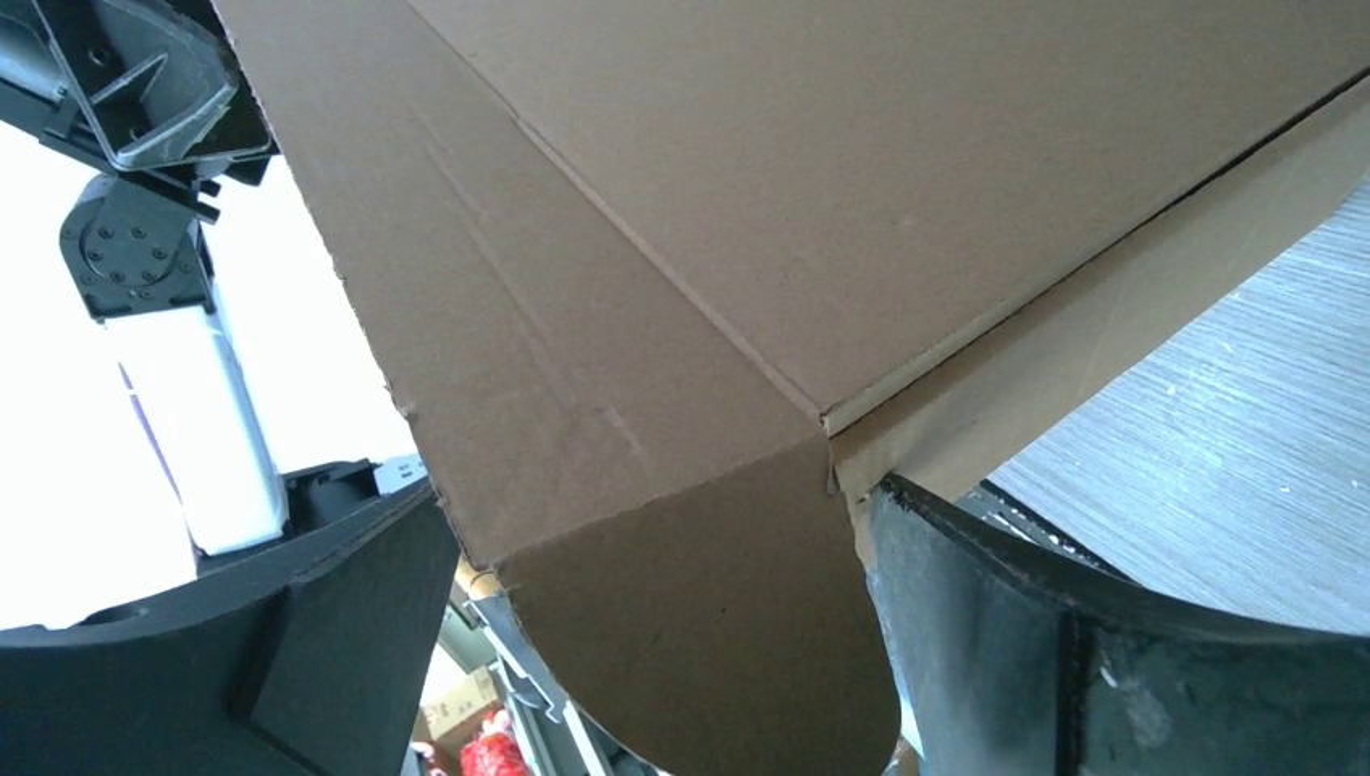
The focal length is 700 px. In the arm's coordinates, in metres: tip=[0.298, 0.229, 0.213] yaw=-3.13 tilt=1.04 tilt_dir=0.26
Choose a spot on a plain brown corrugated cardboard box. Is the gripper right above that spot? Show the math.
Plain brown corrugated cardboard box: at (687, 210)
Going straight down, the gripper lands at: (1272, 134)
Error right in the image ≈ -0.036 m
Error up in the image ≈ 0.034 m (measured parallel to the ground, though from here the point appears below the landing spot)
Image right, in the arm's axes = (cos(yaw), sin(yaw)) = (cos(-3.13), sin(-3.13)) = (-1.000, -0.012)
Image up, in the arm's axes = (-sin(yaw), cos(yaw)) = (0.012, -1.000)
Move = error right × image right + error up × image up = -0.036 × (-1.000, -0.012) + 0.034 × (0.012, -1.000) = (0.036, -0.034) m
Target = tip + move = (0.298, 0.229) + (0.036, -0.034) = (0.334, 0.195) m
Distance to move = √(0.036² + (-0.034)²) = 0.050 m
Lined up (within 0.02 m)? 0.050 ≥ 0.02, so no
